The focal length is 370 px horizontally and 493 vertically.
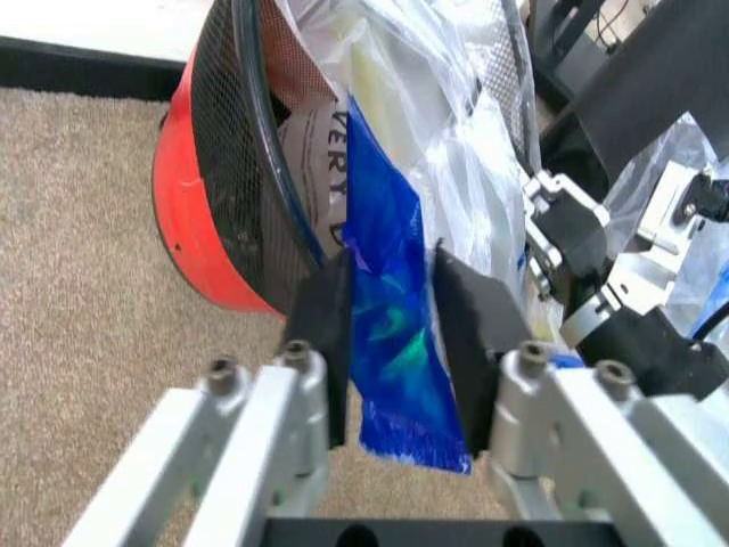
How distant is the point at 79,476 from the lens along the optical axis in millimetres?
330

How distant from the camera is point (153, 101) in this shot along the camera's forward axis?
1.609ft

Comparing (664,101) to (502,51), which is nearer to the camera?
(502,51)

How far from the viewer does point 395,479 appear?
46.8 centimetres

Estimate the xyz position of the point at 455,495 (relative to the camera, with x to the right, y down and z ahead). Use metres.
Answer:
(0.126, 0.224, 0.501)

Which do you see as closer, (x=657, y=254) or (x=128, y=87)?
(x=657, y=254)

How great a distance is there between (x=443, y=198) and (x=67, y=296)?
0.383 metres

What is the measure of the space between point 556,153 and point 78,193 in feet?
2.664

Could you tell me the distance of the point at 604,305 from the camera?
0.212 metres

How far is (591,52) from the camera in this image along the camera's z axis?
43.25 inches

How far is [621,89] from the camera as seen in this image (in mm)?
654

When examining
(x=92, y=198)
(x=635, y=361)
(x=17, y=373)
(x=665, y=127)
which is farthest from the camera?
(x=665, y=127)

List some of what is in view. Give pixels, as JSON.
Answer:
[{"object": "trash bin", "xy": [201, 217]}]

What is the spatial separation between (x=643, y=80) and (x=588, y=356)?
1.958 ft

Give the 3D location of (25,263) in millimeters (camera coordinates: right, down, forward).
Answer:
(-342, -9, 372)

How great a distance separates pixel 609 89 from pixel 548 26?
49.6 cm

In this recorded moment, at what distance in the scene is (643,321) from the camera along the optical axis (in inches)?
8.09

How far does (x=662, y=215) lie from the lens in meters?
0.215
